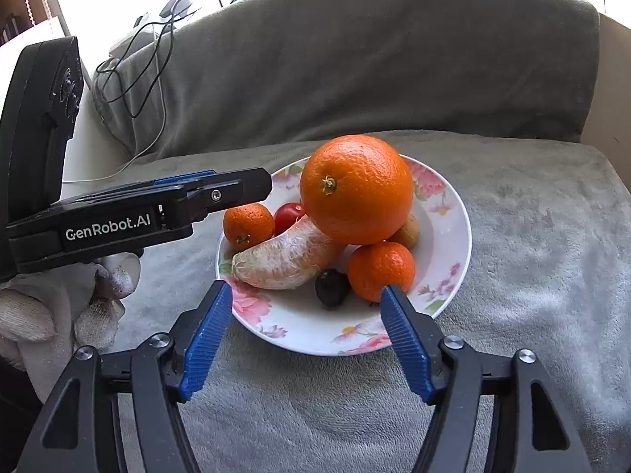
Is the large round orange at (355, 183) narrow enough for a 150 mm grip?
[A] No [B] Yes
B
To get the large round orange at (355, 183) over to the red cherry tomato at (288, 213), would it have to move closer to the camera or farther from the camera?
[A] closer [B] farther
B
